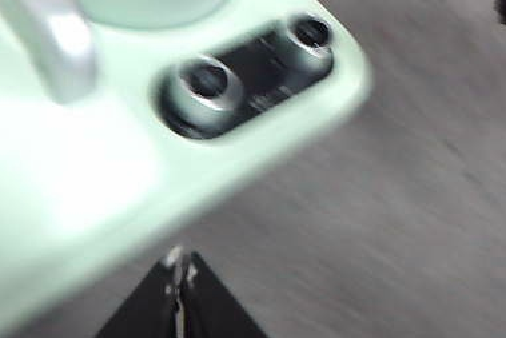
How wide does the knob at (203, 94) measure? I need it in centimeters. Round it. Best guess: 4 centimeters.
